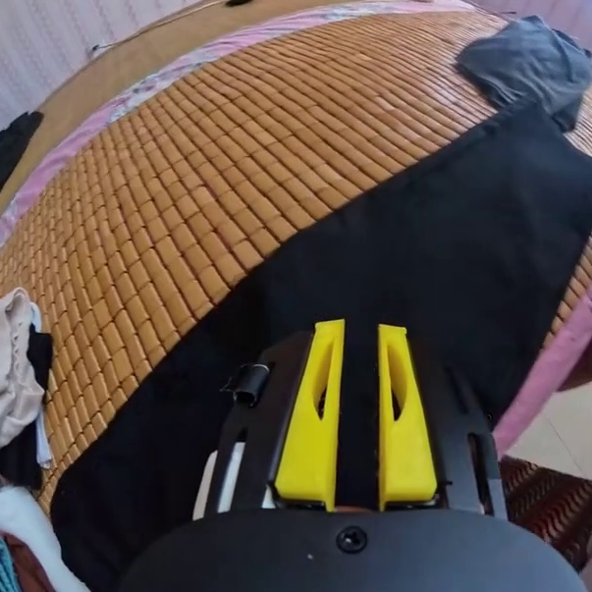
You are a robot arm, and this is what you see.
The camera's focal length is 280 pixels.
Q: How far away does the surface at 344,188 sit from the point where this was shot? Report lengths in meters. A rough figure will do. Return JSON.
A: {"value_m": 0.34}
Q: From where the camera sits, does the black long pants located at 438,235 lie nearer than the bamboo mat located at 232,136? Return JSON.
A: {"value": true}
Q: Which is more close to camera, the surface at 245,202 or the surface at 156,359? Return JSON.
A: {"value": "surface at 156,359"}
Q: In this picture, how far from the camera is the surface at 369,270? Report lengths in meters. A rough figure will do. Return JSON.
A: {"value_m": 0.28}
